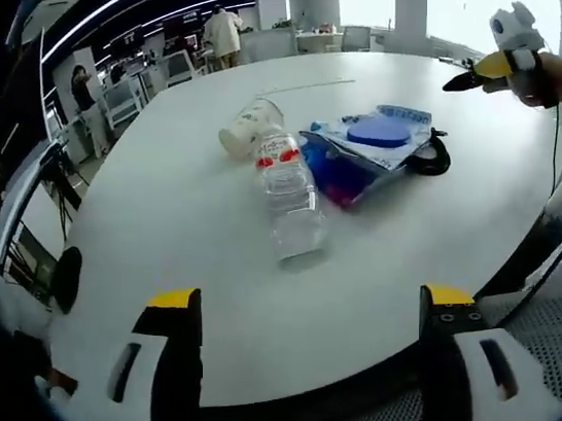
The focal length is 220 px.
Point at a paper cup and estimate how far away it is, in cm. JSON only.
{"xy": [249, 127], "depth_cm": 27.8}
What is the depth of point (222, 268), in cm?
18.5
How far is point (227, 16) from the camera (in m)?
1.83
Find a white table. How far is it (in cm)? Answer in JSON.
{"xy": [180, 229], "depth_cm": 21.9}
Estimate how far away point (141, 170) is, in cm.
31.6
